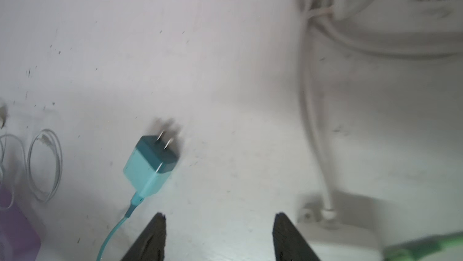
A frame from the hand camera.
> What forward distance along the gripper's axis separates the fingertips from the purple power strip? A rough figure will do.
Still 4 in.
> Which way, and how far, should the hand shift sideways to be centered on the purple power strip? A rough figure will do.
Estimate: 11 in left.
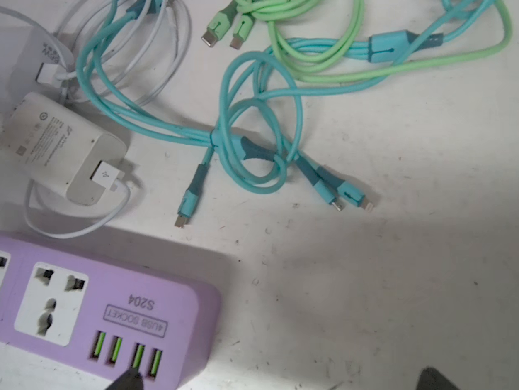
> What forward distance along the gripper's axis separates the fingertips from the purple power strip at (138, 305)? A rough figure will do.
Still 2 in.
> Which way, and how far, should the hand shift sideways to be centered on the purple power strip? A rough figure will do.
Estimate: 3 in left.
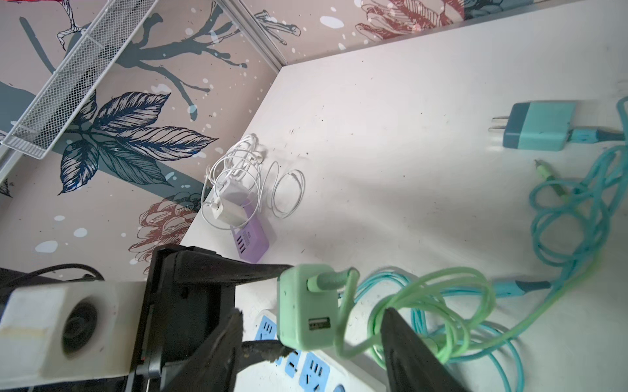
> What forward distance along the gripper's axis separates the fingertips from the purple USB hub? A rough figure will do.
Still 11 in.
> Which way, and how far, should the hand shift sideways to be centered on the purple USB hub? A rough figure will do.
Estimate: 4 in left.
